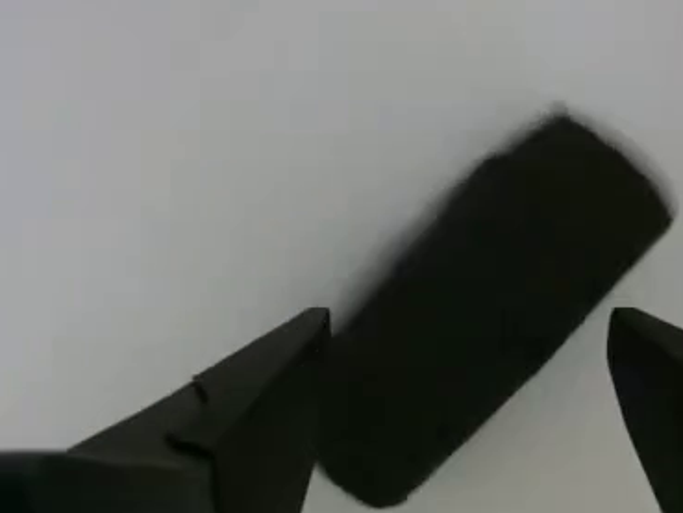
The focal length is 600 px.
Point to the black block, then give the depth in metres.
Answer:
(500, 289), 0.147 metres

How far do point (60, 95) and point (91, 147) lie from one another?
15mm

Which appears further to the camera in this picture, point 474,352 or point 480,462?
point 480,462

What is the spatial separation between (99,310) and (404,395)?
85mm

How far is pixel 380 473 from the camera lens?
15.1cm

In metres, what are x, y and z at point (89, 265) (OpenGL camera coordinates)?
(-0.066, -0.002, -0.168)

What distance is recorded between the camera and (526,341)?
0.482 ft

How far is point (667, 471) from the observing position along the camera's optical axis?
82 mm

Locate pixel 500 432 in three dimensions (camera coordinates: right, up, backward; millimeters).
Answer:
(46, -51, -171)

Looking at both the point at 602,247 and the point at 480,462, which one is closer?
the point at 602,247

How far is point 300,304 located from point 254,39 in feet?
0.235

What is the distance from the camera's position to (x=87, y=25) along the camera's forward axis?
0.529 feet

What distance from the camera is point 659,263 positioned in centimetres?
16.5

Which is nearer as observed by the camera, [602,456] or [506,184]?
[506,184]

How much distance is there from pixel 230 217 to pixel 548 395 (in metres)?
0.103

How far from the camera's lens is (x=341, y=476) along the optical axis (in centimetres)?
15.3

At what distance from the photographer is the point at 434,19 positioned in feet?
0.520

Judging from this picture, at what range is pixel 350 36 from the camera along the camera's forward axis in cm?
15.9
